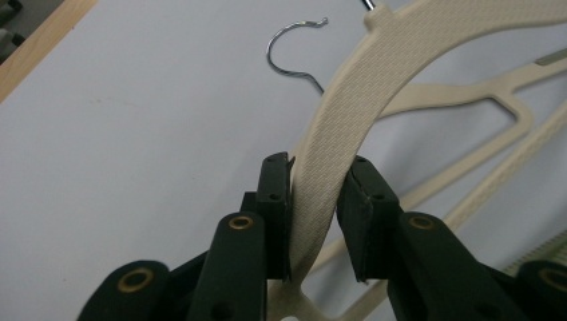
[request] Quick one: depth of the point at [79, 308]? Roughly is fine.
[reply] Its depth is about 169 millimeters.
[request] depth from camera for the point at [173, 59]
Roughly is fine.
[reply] About 230 millimeters.
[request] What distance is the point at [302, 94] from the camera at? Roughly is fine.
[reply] About 189 millimeters.
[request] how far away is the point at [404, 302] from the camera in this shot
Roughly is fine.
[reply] Maybe 66 millimeters.
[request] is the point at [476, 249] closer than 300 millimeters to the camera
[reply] Yes
